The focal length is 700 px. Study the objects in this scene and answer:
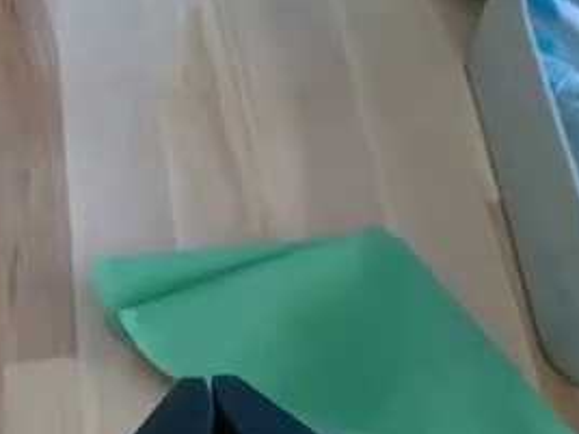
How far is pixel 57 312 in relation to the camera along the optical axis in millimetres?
267

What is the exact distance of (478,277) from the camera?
1.005 ft

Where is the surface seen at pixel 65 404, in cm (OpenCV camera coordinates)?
(-8.4, 7.1, 25.0)

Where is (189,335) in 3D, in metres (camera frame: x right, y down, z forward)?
(-0.038, 0.044, 0.258)

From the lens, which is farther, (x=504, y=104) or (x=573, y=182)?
(x=504, y=104)

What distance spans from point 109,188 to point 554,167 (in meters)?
0.173

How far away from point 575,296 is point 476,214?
2.39 inches

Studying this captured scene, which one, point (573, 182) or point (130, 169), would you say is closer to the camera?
point (573, 182)

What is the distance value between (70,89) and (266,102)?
9.0 cm

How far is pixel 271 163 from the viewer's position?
315 millimetres

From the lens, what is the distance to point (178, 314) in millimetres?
260

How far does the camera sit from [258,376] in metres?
0.261

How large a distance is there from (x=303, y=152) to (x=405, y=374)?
112 mm

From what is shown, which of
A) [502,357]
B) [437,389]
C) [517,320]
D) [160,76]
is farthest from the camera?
[160,76]

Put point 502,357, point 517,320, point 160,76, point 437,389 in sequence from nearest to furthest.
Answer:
point 437,389 → point 502,357 → point 517,320 → point 160,76

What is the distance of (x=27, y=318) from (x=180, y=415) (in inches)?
7.88

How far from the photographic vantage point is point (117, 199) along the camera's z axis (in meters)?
0.294

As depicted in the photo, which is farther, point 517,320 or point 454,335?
point 517,320

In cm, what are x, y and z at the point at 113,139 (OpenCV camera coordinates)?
(-7.9, -3.5, 30.7)

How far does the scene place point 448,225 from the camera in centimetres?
31.5

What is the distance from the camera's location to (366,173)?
32.0 cm

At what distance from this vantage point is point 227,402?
0.090 metres

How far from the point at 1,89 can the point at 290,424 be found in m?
0.273
